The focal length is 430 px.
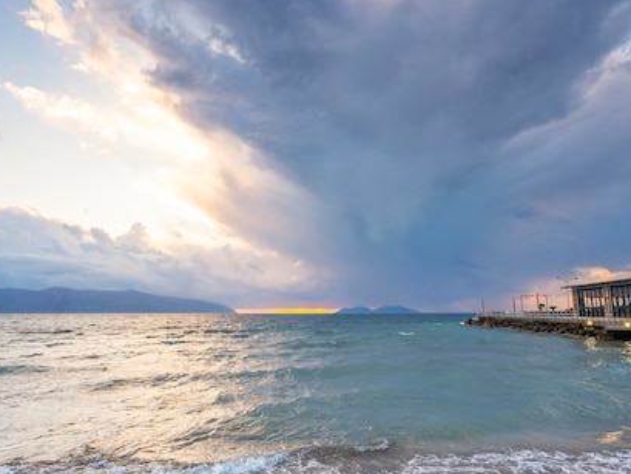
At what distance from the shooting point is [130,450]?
34.3ft

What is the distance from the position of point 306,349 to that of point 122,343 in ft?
78.1

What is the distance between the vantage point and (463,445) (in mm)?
10028

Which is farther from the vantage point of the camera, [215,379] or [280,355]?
[280,355]

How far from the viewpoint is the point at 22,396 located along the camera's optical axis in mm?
17753

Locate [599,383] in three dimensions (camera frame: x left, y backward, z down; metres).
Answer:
(-11.76, -18.06, 6.12)

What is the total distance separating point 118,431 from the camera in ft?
39.8

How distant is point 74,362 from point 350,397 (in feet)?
77.3

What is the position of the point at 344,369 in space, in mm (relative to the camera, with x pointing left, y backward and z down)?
(-1613, -24171, 7455)

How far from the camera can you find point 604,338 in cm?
4191

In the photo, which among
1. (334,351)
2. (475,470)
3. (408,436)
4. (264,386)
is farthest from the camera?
(334,351)

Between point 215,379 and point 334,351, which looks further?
point 334,351

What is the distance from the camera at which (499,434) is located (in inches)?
426

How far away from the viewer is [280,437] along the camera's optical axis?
11.3m

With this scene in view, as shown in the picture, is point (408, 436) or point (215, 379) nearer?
point (408, 436)

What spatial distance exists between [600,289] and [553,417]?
47538 mm

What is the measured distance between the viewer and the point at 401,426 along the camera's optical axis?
38.5ft

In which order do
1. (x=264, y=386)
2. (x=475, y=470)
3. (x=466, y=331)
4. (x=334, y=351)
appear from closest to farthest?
(x=475, y=470) → (x=264, y=386) → (x=334, y=351) → (x=466, y=331)

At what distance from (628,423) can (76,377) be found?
24.0 metres

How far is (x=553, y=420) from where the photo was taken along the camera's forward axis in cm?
1207

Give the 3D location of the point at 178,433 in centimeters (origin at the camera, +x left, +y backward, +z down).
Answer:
(379, -1192, 543)

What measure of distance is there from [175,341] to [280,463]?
153 feet

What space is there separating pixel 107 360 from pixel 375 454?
27.9 m
